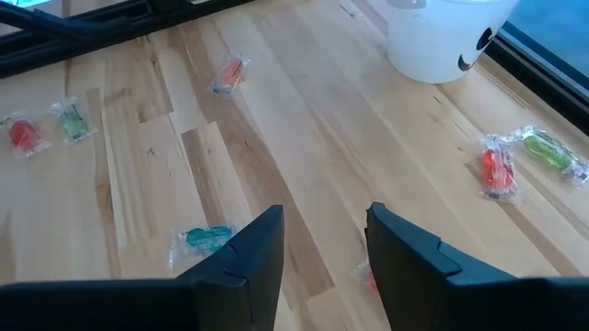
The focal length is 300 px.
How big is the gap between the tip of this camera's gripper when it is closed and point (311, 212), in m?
0.189

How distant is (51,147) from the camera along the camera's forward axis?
1.172 feet

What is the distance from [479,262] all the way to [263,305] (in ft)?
0.162

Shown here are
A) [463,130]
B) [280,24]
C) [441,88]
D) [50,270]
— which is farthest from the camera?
[280,24]

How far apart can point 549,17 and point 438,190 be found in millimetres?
2208

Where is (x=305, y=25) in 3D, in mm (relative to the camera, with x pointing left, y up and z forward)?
(-7, 213, 452)

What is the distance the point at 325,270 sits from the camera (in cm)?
26.7

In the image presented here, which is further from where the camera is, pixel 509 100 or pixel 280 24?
pixel 280 24

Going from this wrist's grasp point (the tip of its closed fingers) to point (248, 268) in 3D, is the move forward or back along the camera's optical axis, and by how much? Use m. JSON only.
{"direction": "back", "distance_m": 0.048}

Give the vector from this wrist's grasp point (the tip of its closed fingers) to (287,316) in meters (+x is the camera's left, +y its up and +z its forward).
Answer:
(0.021, -0.108, 0.140)

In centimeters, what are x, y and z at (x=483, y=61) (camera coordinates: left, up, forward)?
(-24.2, 13.8, 39.0)

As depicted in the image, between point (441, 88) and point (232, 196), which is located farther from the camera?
point (441, 88)

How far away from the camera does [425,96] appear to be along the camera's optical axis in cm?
36.5

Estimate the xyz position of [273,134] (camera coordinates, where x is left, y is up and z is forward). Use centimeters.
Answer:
(3.1, 3.6, 34.9)

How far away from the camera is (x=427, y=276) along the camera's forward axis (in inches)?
2.48

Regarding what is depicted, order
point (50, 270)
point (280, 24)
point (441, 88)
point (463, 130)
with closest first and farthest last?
point (50, 270) → point (463, 130) → point (441, 88) → point (280, 24)

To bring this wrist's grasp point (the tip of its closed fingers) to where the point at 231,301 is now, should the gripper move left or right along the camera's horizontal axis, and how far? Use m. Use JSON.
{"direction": "left", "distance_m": 0.022}

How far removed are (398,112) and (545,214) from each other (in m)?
0.176

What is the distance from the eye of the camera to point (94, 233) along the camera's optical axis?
0.975 feet

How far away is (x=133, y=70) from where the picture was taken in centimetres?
42.1

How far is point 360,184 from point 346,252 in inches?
2.85

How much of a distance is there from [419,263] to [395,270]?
0.047 feet

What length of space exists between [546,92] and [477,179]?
0.155m

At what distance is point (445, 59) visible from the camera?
33.7 centimetres

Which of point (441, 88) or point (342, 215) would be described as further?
point (441, 88)

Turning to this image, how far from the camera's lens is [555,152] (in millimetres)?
308

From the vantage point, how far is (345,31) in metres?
0.438
